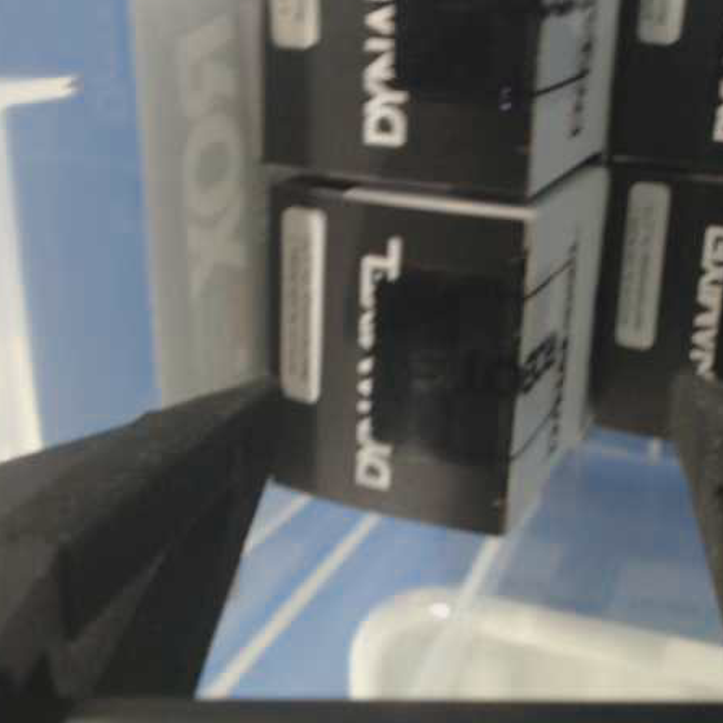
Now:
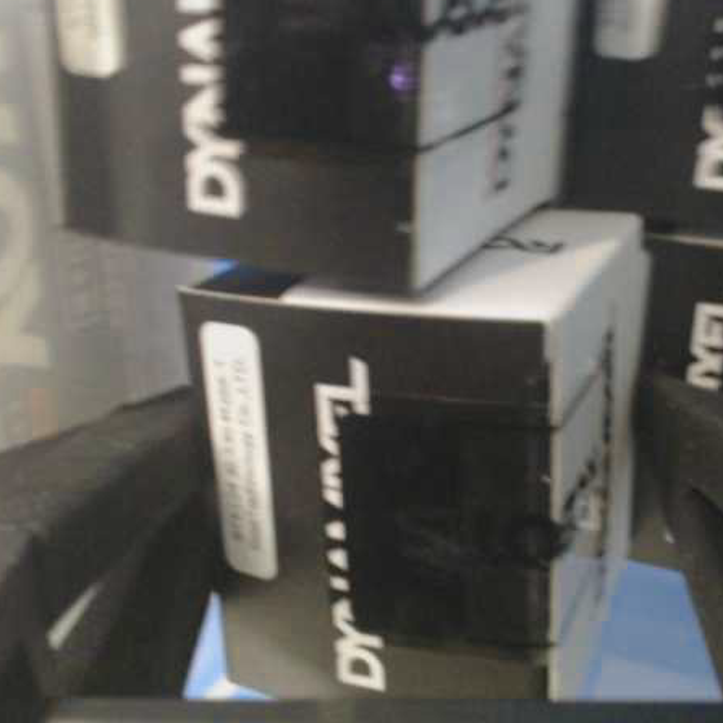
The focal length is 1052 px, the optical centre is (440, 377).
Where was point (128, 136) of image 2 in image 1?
[320, 90]
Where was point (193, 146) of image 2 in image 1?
[370, 96]
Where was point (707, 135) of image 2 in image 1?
[722, 100]
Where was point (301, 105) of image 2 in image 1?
[452, 64]
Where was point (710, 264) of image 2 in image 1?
[718, 196]
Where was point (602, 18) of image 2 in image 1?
[644, 13]
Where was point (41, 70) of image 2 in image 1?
[251, 44]
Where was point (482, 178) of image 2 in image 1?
[567, 123]
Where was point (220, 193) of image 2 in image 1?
[389, 129]
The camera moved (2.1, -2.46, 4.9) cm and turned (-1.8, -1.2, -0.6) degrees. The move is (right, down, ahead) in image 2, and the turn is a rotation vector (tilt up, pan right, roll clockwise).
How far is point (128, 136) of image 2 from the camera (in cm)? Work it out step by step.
Same point in image 1: (320, 90)
Lens distortion: small
With the camera's turn undone = (320, 90) rotated by (1.8, 1.2, 0.6) degrees = (344, 54)
Parallax in x = 344 − 128 = 216 px
Pixels from centre = 344 − 440 = -96 px
Depth = (focal length × move right − pixels from centre × move ahead) ÷ parallax = (1052 × 2.1 − (-96) × 4.9) ÷ 216 = (2209.2 − (-470.4)) ÷ 216 = 2679.6 ÷ 216 = 12.4 cm
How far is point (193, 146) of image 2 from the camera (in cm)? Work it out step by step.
Same point in image 1: (370, 96)
Lens distortion: small
With the camera's turn undone = (370, 96) rotated by (1.8, 1.2, 0.6) degrees = (395, 60)
Parallax in x = 395 − 193 = 202 px
Pixels from centre = 395 − 440 = -45 px
Depth = (focal length × move right − pixels from centre × move ahead) ÷ parallax = (1052 × 2.1 − (-45) × 4.9) ÷ 202 = (2209.2 − (-220.5)) ÷ 202 = 2429.7 ÷ 202 = 12.0 cm
